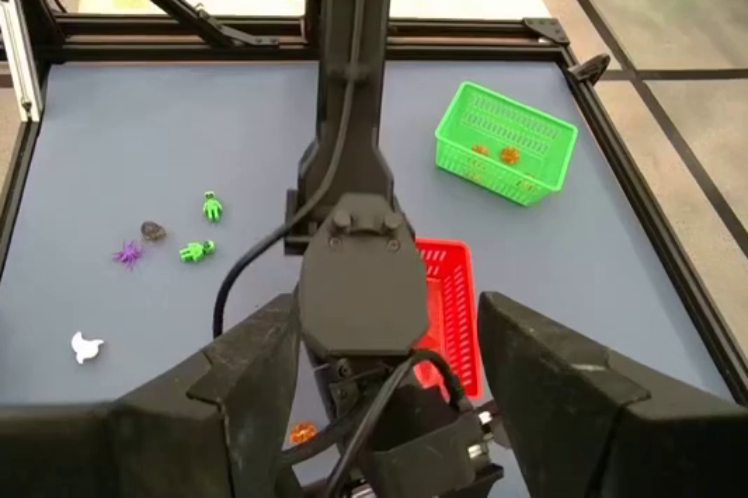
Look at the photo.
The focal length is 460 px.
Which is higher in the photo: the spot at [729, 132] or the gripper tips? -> The spot at [729, 132].
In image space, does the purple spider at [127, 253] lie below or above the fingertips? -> Above.
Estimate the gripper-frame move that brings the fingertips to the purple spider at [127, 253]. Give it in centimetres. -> Left: 23.4 centimetres / down: 11.7 centimetres / forward: 33.9 centimetres.
